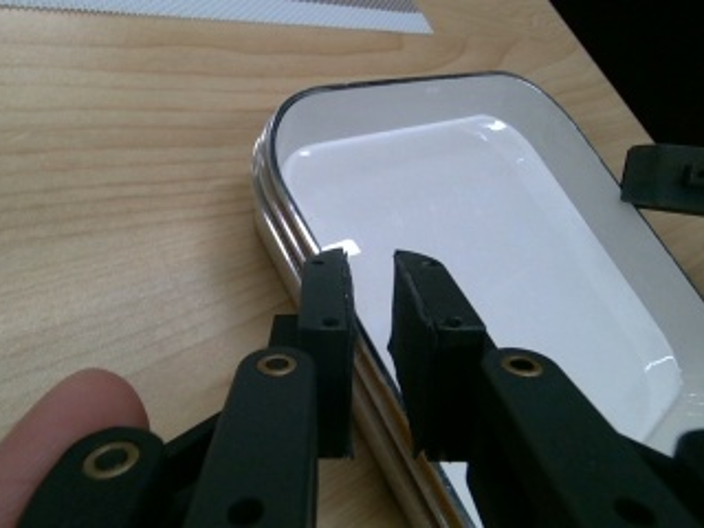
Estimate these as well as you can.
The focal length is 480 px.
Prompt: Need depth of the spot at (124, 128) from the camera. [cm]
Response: 13.7 centimeters.

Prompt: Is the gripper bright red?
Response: No, it's black.

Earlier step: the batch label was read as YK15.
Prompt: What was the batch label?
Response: The batch label was YK15.

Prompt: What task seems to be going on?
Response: Probably picking up a tray from a stack.

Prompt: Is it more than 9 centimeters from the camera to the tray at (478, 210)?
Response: Yes.

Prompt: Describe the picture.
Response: A black gripper is held over the edge of a stack of white, dark-rimmed trays on a light wooden table, with a fingertip visible at the lower left.

